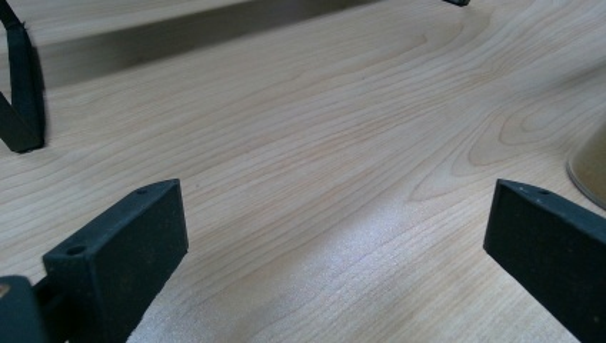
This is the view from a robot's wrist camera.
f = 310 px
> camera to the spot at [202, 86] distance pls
23.8 centimetres
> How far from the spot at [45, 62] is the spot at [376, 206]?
29.9 centimetres
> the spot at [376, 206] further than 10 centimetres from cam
yes
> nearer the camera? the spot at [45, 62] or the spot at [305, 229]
the spot at [305, 229]
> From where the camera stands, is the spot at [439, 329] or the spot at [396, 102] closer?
the spot at [439, 329]
